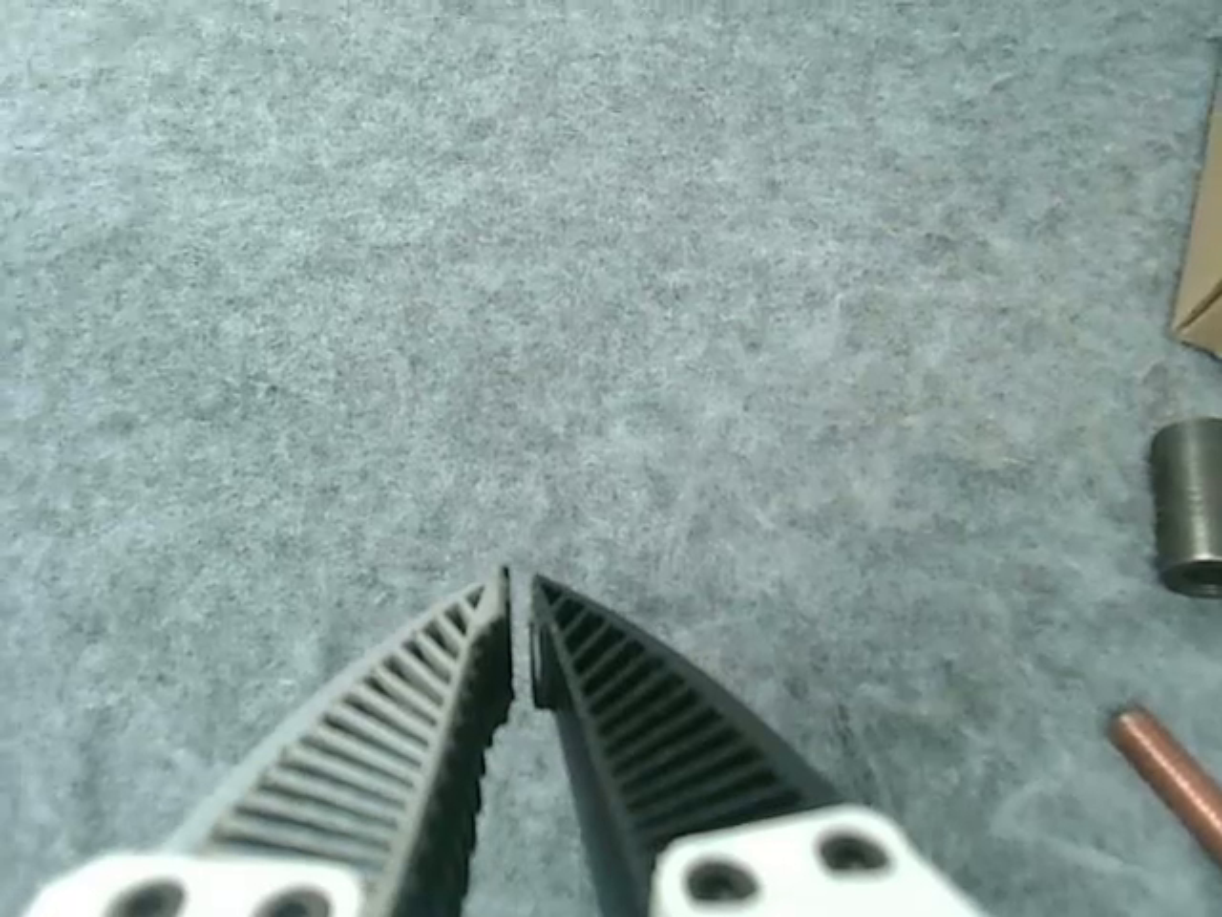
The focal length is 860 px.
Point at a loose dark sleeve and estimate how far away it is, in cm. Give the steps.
Position in the image: (1192, 503)
Endpoints: (1184, 421), (1184, 593)
Span in pixels = 593 - 421 = 172 px
Real span ≈ 3.5 cm
Distance from the camera = focal length * real span / span in pixels = 860 * 3.5 / 172 = 17.5 cm
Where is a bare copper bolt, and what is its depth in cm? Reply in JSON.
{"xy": [1169, 765], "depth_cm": 15.8}
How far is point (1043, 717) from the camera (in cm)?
16.7
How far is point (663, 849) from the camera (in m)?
0.079
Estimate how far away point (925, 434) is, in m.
0.192
